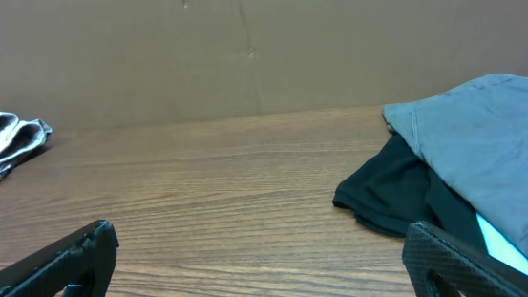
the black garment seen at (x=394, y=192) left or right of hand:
right
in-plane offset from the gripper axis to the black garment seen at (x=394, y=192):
right by 15.1 cm, then down by 14.4 cm
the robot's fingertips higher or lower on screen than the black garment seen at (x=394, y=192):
lower
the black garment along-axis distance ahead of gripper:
21.4 cm
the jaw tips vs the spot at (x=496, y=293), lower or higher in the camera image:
higher
